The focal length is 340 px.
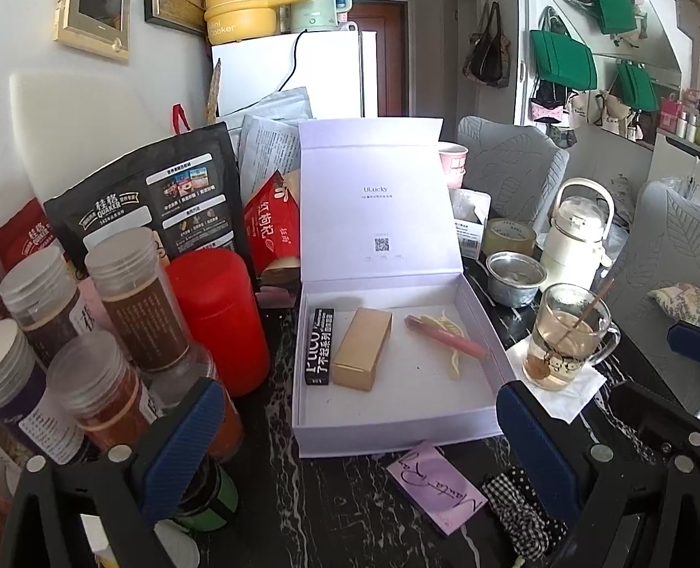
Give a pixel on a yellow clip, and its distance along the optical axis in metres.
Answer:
(454, 368), 0.369 metres

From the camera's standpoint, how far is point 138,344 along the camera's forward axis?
22.3 cm

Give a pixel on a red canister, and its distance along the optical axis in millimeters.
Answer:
[220, 318], 305 millimeters

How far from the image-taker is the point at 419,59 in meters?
3.032

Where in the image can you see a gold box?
(363,348)

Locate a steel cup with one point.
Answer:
(516,276)

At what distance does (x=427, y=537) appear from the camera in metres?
0.233

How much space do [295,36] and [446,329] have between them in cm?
93.3

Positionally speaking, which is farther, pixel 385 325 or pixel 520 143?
pixel 520 143

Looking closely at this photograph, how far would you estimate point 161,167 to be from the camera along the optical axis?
0.328m

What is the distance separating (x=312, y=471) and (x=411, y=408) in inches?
5.02

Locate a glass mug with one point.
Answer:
(564, 334)

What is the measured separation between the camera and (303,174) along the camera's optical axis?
501mm

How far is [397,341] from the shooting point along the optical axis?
1.424 feet

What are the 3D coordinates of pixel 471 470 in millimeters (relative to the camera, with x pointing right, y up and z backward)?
(119, -185, -285)

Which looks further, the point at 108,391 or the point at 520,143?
the point at 520,143

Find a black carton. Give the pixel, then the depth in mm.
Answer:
[319, 347], 406 mm

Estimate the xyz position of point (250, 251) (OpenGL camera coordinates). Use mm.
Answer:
(-137, 45, -454)

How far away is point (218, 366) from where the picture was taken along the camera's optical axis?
0.325m

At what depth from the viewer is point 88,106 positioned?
332 millimetres

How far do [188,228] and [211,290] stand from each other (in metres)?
0.120

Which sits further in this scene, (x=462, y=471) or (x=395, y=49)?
(x=395, y=49)

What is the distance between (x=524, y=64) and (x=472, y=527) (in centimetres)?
215.6
